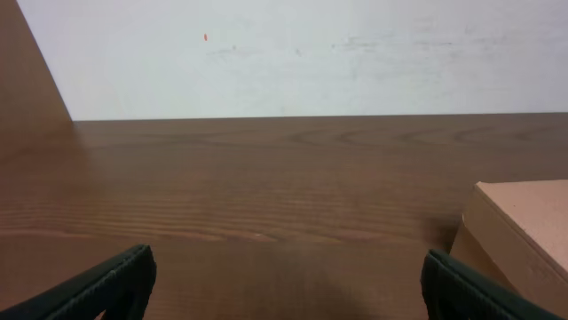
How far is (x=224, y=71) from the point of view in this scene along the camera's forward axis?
1.849 feet

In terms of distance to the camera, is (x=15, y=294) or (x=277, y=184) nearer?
(x=15, y=294)

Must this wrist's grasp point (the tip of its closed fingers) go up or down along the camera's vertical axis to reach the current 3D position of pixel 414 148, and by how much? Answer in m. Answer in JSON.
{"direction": "up", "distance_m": 0.055}

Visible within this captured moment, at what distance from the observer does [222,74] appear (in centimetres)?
56.7

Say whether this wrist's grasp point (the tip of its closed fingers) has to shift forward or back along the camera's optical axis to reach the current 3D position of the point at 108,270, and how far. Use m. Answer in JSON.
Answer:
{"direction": "back", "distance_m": 0.021}

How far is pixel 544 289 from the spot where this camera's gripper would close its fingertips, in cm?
17.5

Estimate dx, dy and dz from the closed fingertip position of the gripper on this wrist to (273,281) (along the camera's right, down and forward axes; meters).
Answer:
(-0.011, 0.082, 0.182)

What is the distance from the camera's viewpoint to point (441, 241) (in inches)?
12.18

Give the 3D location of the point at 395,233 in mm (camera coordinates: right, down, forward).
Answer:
(122, 81, 322)

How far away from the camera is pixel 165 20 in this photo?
1.719 feet

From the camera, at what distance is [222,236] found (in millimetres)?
329

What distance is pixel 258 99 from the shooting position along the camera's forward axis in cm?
58.7

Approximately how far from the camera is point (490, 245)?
0.212m

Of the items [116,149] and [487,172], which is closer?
[487,172]

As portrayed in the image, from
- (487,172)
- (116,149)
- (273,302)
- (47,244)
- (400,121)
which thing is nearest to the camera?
(273,302)

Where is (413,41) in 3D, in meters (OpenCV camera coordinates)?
(0.224, -0.211, 0.507)

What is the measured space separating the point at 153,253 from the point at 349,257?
210 millimetres

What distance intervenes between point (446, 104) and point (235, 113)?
0.424m

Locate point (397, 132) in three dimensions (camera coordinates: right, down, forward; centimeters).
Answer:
(20.3, -5.2, 52.8)

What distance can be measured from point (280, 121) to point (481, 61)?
1.263 feet

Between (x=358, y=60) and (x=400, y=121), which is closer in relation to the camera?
(x=358, y=60)

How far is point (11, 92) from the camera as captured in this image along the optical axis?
53.5 cm

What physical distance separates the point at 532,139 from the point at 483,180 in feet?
0.595

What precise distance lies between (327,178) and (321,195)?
0.039 m

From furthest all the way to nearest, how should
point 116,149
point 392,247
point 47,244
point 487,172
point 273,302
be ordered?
1. point 116,149
2. point 487,172
3. point 47,244
4. point 392,247
5. point 273,302

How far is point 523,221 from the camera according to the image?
0.188m

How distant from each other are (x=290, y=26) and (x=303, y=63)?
6.9 centimetres
